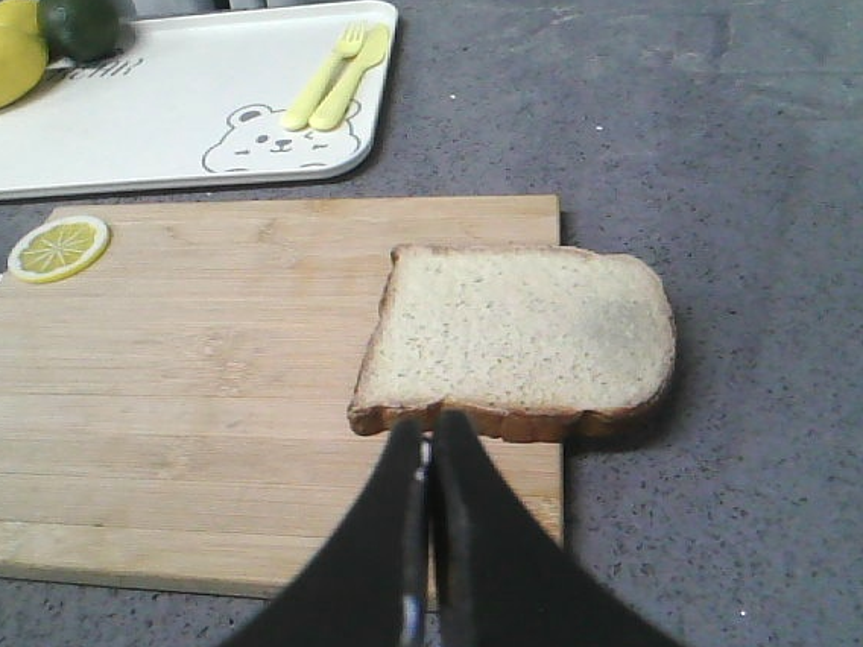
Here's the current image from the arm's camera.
To be horizontally centred in the wrist-camera photo, does the wooden board at <146, 433> need to move right or left? -> right
Does the gripper undershoot the bread at <544, 339> with its fingertips when it advances 400 mm in its pointing direction? Yes or no? -> no
As seen in the frame, on which horizontal side of the bread at <544, 339> are the fingertips? -> left
